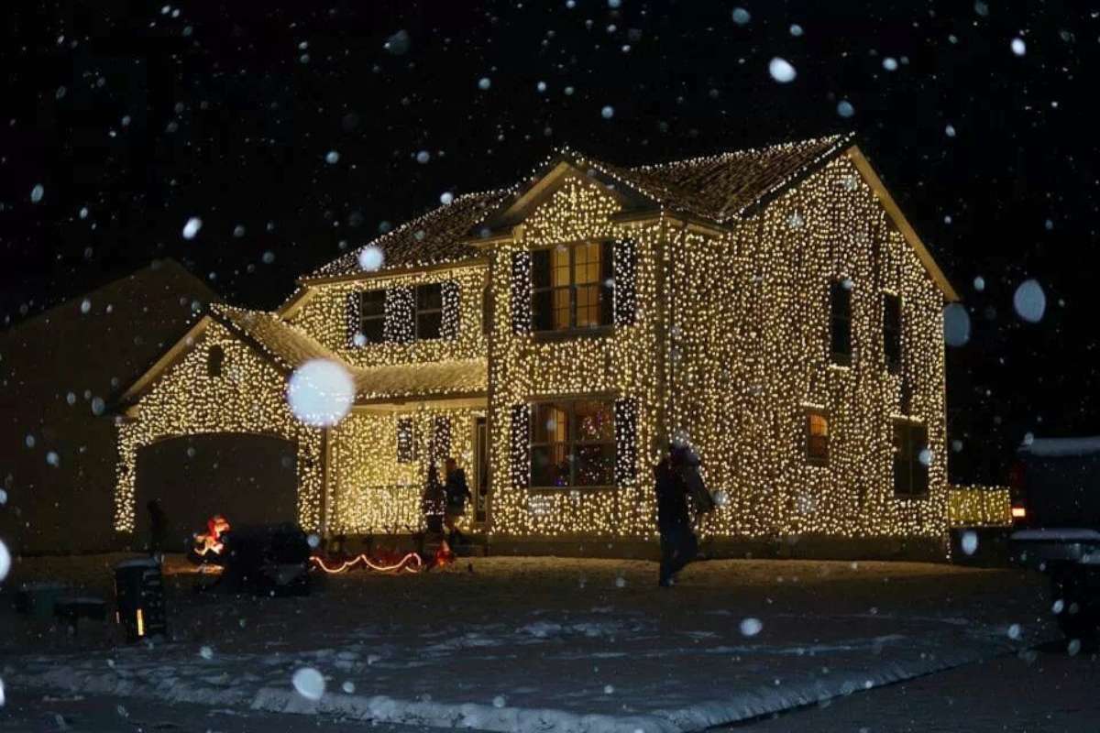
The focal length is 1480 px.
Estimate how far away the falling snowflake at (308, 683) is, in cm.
965.6
